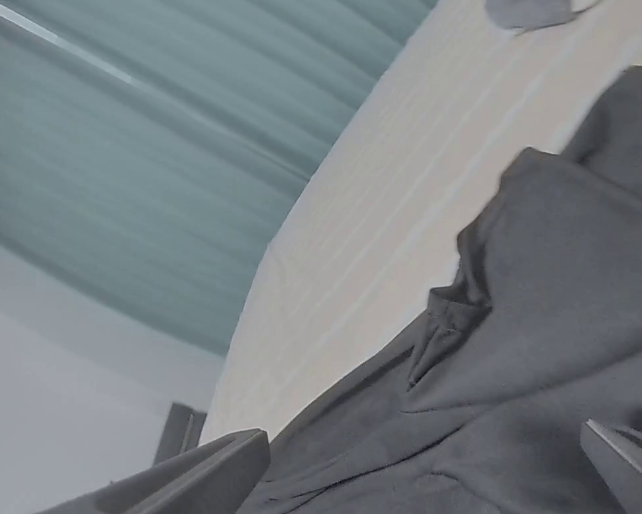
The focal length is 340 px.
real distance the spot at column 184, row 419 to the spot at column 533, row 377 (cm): 257
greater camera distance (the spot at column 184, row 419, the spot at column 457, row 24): spot at column 184, row 419
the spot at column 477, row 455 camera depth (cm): 13
